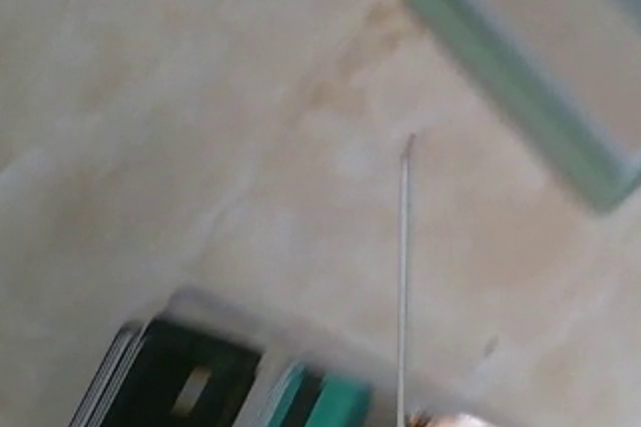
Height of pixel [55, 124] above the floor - 0.0 cm.
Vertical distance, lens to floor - 25.9 cm.
